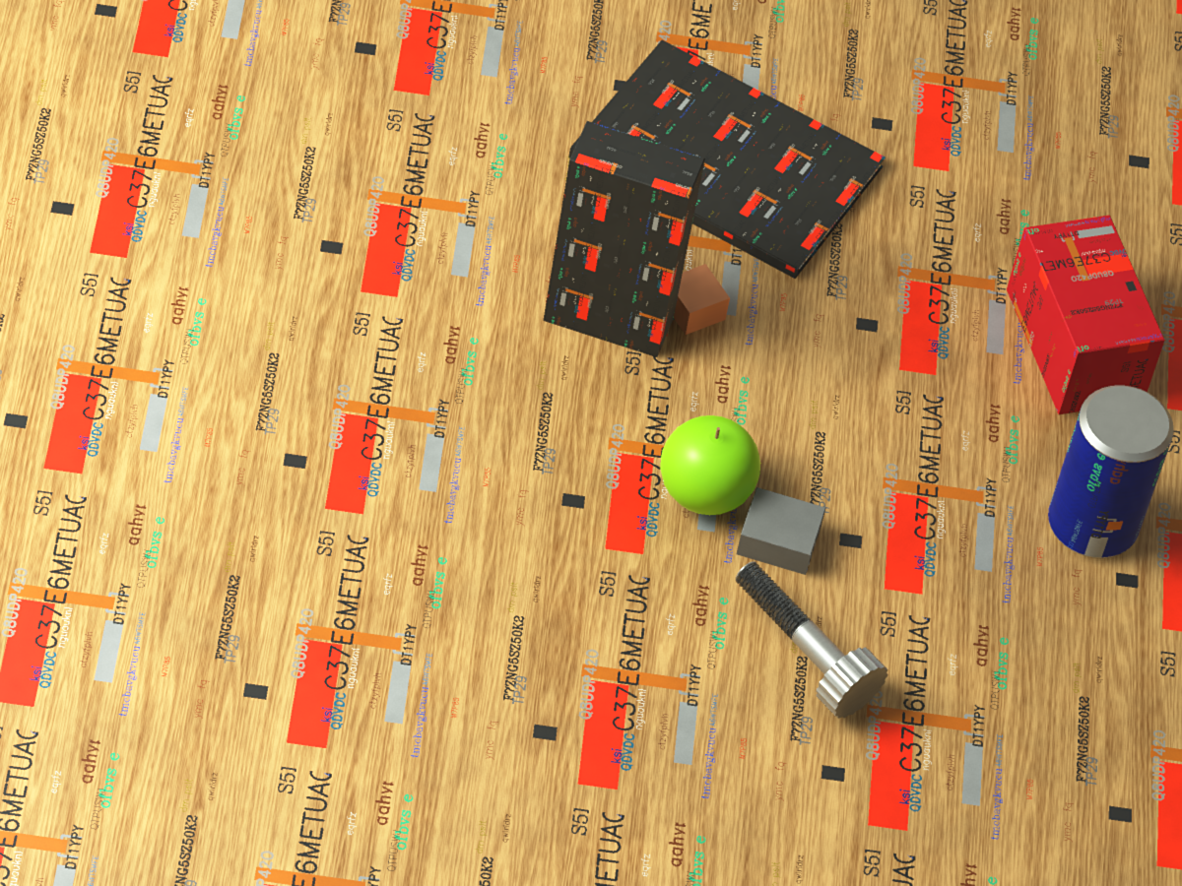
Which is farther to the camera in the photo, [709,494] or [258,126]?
[258,126]

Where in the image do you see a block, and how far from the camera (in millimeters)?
(780,531), 3163 millimeters

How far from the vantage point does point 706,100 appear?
3.415 m

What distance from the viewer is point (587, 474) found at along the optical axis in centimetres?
320.5

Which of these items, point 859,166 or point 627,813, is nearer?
point 627,813

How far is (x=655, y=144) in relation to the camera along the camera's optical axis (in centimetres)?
315.9

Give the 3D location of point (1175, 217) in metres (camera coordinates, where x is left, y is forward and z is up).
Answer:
(-0.438, 3.412, 0.170)

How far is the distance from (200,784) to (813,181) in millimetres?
699

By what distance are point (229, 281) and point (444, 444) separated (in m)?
0.207

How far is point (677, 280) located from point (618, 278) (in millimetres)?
45

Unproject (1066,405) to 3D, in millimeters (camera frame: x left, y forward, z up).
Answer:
(-342, 3276, 27)

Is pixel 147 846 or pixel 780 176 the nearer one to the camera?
pixel 147 846

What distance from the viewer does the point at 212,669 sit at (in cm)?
307.0

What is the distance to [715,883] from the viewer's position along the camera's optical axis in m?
3.012

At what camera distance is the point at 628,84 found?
341.6 cm

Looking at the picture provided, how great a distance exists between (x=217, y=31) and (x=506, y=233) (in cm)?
28.3

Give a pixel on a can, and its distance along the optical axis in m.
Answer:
[1110,471], 3.127 m

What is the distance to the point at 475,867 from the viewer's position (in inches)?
118.07

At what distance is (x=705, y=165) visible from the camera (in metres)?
3.376
